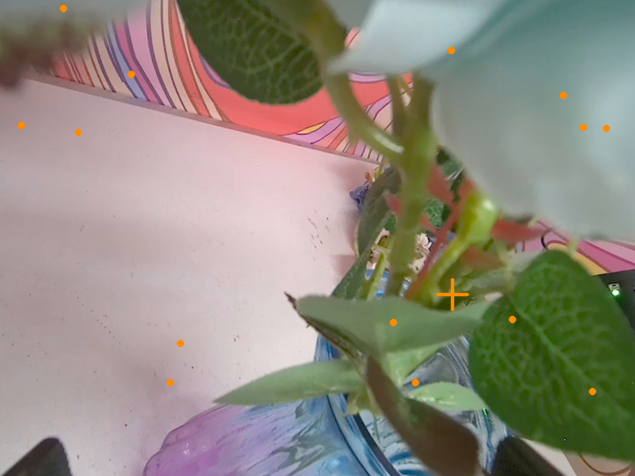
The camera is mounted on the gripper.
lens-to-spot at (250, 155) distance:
61 cm.
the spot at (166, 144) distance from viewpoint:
51 cm.
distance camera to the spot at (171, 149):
51 cm.
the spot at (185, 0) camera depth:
8 cm.
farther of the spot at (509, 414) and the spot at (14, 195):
The spot at (14, 195).
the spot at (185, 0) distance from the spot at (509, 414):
10 cm.
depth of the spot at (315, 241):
59 cm.
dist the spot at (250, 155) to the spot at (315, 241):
15 cm.
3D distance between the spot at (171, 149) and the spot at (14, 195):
19 cm.
